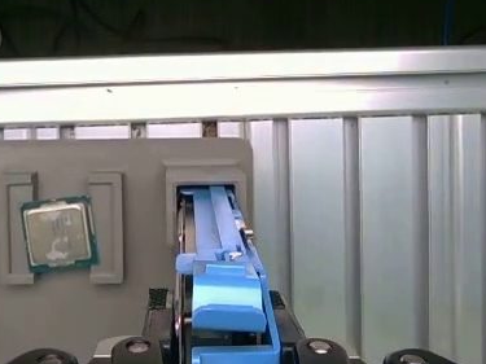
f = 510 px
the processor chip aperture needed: 3.6 cm
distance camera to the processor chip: 26.8 cm
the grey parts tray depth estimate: 28.1 cm
